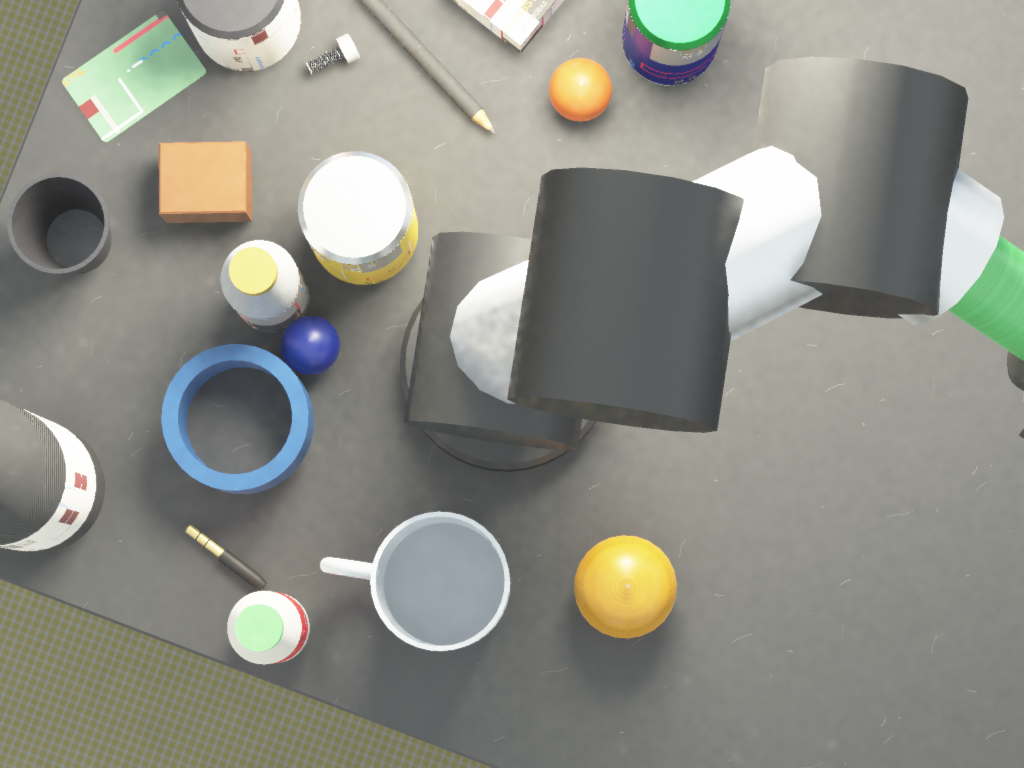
I want to know how far the plug at x=228, y=559 is from the camera. (Unit: meters) Answer in JSON.
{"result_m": 1.81}
What is the distance between the camera and the surface at x=422, y=610 (meters)? Answer in JSON.
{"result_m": 1.81}
quick q: the cup at x=60, y=224 farther from cam than the surface at x=675, y=194? Answer in JSON.
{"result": true}
Camera-to-bottle at x=268, y=627 range (meters)? Answer in JSON.
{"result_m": 1.70}
distance camera the card at x=134, y=76
(Unit: meters) Answer in JSON.
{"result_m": 1.85}
What's the distance from my viewpoint to the surface at x=385, y=575 (meters)? Answer in JSON.
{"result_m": 1.81}
Do you think the surface at x=79, y=764 or the surface at x=970, y=115 is closer to the camera? Answer in JSON.
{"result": "surface at x=970, y=115"}
